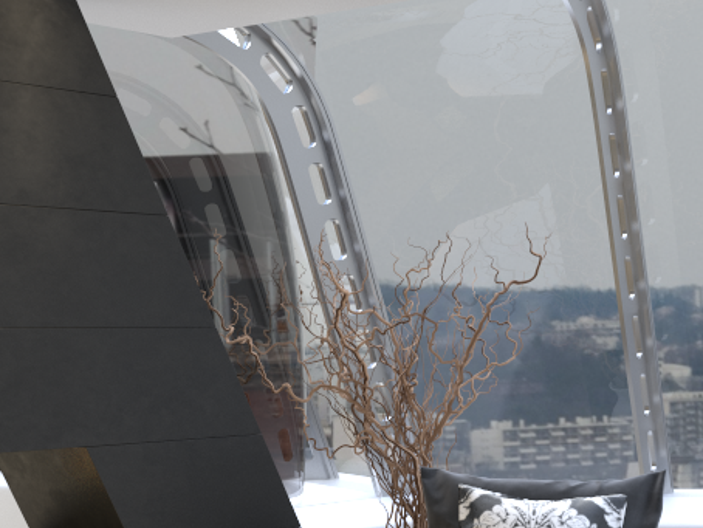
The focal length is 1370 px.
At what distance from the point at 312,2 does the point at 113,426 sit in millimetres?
1872

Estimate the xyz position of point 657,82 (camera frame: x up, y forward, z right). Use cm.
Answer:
(85, 632, 142)

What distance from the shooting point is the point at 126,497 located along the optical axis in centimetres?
524

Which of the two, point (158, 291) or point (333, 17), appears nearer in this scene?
point (158, 291)

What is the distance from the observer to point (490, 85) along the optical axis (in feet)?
22.0

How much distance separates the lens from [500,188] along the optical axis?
682cm

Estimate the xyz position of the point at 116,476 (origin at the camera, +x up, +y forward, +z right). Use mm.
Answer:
(-793, 5225, -866)

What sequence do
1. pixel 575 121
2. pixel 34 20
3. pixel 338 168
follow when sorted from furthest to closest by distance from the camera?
pixel 338 168 > pixel 575 121 > pixel 34 20

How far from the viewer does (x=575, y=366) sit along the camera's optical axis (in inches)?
270

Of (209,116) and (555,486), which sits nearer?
(555,486)

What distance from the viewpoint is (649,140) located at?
6400 mm

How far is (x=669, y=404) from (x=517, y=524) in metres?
1.95

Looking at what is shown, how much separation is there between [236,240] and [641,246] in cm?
197

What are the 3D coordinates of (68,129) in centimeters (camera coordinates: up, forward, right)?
(49, 523, -102)

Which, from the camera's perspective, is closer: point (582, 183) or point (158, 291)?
point (158, 291)

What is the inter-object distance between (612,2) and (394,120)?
1344 millimetres

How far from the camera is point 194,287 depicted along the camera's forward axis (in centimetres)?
552

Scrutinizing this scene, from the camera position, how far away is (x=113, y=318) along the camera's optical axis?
17.3 feet

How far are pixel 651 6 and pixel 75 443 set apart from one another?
10.3ft

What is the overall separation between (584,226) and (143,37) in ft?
7.39

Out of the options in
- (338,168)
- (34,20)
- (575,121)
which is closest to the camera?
(34,20)

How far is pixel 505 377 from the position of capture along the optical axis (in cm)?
706

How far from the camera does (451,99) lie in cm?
683
